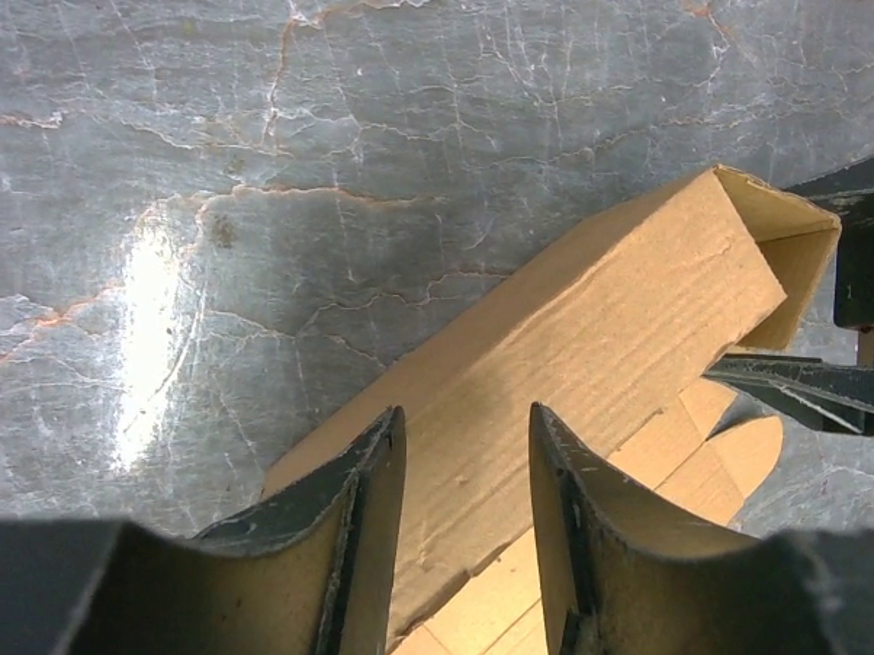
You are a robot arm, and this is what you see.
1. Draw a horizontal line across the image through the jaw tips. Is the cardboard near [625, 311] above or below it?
In the image, the cardboard near [625, 311] is above the jaw tips.
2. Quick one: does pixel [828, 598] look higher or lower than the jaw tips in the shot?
Pixel [828, 598] is lower in the shot.
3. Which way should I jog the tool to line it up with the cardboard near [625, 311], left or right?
Going by the photo, right.
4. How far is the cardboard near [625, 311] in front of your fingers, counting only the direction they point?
The cardboard near [625, 311]: 3.6 cm.
